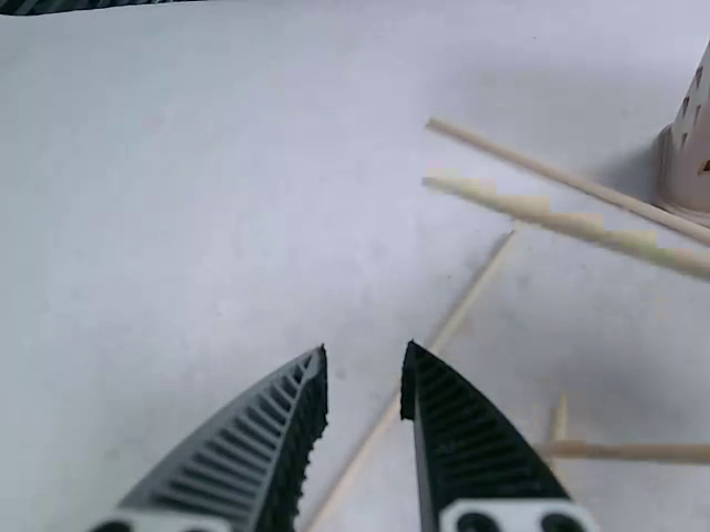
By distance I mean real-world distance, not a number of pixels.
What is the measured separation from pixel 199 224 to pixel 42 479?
5.41 inches

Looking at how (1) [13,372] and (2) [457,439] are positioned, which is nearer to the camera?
(2) [457,439]

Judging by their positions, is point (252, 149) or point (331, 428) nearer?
point (331, 428)

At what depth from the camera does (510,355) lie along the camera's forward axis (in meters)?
0.208

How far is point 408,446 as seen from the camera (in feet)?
0.633

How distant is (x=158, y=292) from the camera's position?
0.252 metres

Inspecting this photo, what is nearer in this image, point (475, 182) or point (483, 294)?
point (483, 294)

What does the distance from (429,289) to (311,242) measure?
0.219 ft

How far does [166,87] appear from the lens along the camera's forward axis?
14.10 inches

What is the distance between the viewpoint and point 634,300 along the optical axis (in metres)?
0.214

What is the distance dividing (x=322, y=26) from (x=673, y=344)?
0.314 metres

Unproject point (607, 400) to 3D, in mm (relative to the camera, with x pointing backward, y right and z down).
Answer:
(-193, 96, 51)

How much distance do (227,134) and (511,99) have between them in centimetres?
17.5

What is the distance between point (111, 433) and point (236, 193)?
0.454 ft

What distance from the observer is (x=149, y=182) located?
30.0cm

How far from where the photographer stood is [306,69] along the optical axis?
13.66 inches

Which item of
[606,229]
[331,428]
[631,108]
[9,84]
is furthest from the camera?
[9,84]

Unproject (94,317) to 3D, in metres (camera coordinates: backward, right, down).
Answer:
(-0.249, -0.129, 0.025)

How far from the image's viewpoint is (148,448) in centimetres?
20.7

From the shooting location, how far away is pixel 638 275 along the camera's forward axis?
220 mm

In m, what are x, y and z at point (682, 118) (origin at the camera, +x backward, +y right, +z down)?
(-0.235, 0.153, -0.070)

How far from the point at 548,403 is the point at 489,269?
6.5cm

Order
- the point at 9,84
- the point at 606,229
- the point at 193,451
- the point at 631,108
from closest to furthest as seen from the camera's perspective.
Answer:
1. the point at 193,451
2. the point at 606,229
3. the point at 631,108
4. the point at 9,84
